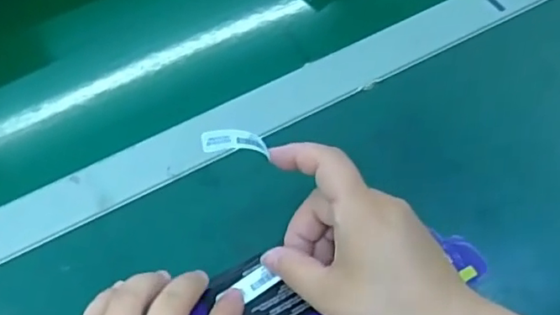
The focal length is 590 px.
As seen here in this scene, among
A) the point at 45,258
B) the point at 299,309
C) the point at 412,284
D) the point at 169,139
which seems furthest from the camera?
the point at 169,139

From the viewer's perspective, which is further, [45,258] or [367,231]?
[45,258]

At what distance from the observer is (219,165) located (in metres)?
0.431

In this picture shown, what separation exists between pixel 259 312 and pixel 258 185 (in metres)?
0.105

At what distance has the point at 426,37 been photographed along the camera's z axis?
1.618ft

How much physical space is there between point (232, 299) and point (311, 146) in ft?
0.331

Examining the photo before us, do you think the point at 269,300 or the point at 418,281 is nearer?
the point at 418,281

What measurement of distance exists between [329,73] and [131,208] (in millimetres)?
185

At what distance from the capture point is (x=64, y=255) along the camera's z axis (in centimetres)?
40.1

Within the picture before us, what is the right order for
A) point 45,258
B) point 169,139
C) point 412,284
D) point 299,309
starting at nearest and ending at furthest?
point 412,284
point 299,309
point 45,258
point 169,139

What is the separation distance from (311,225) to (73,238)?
17.4cm

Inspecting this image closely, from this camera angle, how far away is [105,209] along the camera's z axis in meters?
0.416

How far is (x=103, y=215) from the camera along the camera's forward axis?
0.415m

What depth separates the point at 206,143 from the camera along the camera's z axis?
356mm

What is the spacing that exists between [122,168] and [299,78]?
0.153 m

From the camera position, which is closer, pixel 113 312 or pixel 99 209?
pixel 113 312

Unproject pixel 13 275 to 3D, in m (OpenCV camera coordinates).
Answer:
(-0.180, 0.080, 0.390)

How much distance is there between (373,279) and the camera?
0.300 metres

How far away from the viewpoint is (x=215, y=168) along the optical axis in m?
0.431

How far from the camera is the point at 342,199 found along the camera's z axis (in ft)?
1.017

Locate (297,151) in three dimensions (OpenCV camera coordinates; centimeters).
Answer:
(1.0, -0.3, 32.8)

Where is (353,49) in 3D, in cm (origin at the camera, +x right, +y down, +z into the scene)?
(5.9, -8.7, 48.1)

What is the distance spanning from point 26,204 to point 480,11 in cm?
39.8
